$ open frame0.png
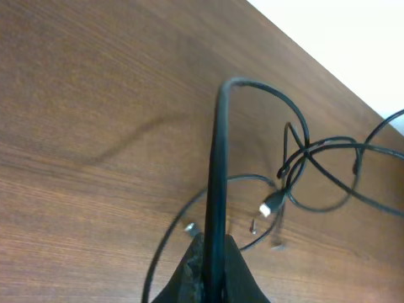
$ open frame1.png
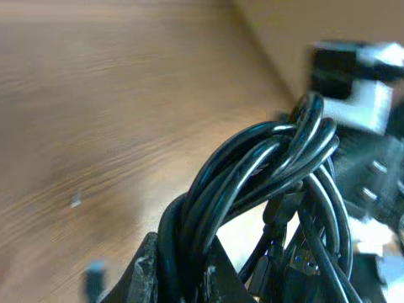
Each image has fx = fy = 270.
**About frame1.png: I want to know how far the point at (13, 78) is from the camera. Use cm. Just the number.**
33.9

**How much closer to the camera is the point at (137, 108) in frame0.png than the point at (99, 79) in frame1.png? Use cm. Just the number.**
5.7

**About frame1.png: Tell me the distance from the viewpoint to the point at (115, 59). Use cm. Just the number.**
47.3

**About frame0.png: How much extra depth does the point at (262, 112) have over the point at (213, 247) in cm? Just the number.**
42.9

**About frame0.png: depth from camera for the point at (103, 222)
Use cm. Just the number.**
33.4

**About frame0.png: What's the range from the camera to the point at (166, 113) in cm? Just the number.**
39.9

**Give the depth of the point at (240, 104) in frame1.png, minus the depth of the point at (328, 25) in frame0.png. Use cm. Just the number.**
16.7

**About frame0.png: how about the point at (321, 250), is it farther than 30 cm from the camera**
Yes

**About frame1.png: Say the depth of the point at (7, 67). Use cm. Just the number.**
33.9

